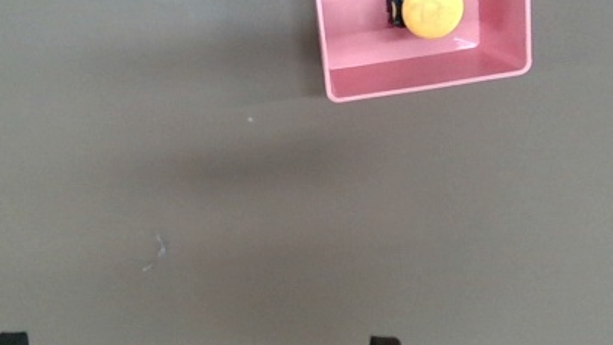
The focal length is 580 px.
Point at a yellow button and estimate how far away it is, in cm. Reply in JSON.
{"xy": [431, 11], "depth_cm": 37.6}
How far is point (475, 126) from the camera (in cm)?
48.5
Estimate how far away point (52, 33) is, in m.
0.46
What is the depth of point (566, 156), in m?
0.49
